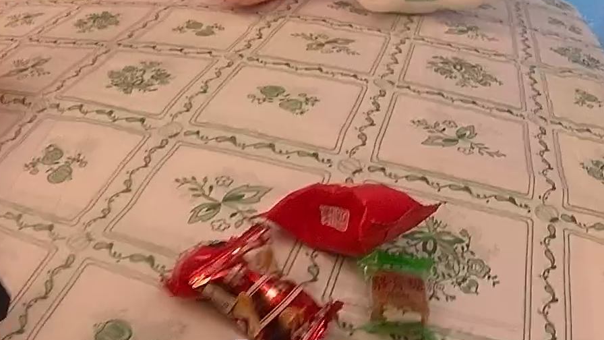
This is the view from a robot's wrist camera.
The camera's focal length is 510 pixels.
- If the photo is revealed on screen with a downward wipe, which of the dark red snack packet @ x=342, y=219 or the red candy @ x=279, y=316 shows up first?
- the dark red snack packet
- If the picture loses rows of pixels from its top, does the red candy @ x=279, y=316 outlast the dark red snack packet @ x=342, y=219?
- yes
